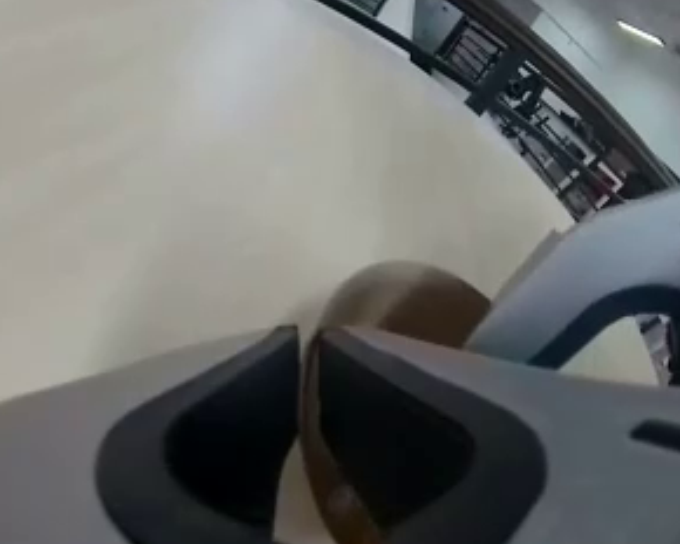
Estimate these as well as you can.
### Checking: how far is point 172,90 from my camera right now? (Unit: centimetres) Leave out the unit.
20.9

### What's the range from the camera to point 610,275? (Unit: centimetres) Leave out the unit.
8.5

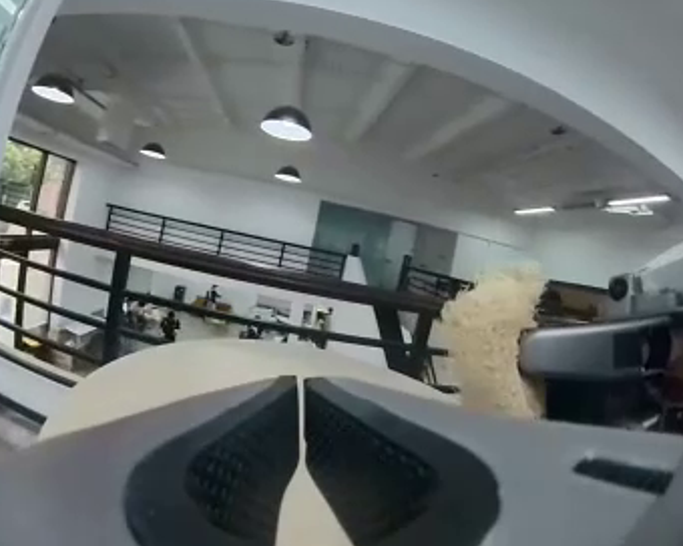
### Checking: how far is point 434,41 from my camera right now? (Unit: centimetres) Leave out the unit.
112.4

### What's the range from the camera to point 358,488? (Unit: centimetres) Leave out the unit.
8.7

